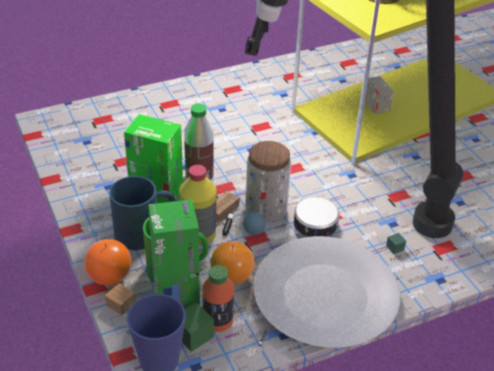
(1) how far away is the box at [378, 95] from the ball at [254, 223]
Round it. Use a full sentence.
Solution: The distance separating the ball at [254, 223] and the box at [378, 95] is roughly 0.5 m.
(2) Seen from the camera, which is farther off, the bottle at [218, 297] or the box at [378, 95]? Use a full sentence.
Solution: Between the bottle at [218, 297] and the box at [378, 95], the more distant from the lens is the box.
(3) Out of point [289, 143] and the ball at [254, 223], which is closer in? Use a full sentence.
Solution: Looking at point [289, 143] and the ball at [254, 223], what sits nearer the lens is the ball at [254, 223].
(4) Could you tell me how far apart point [316, 129] and the bottle at [218, 297] really are? Round it. Use a full sentence.
Solution: A straight line from point [316, 129] to the bottle at [218, 297] would be 0.6 m long.
(5) Range to point [220, 257]? Round it. Use a full sentence.
Solution: The z-distance from the camera to point [220, 257] is 1.4 m.
